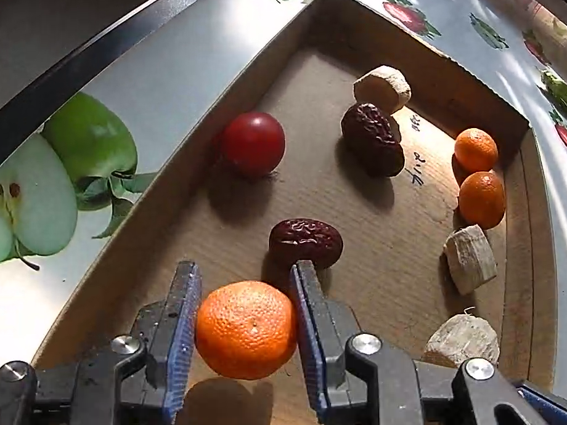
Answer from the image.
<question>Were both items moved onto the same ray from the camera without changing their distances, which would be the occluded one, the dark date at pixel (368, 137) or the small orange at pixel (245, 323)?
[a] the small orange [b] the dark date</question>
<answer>b</answer>
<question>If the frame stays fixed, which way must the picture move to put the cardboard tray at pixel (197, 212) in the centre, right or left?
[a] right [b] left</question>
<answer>a</answer>
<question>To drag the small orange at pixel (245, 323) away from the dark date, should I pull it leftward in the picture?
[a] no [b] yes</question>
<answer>b</answer>
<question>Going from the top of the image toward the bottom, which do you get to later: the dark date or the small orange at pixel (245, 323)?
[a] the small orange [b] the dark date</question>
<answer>a</answer>
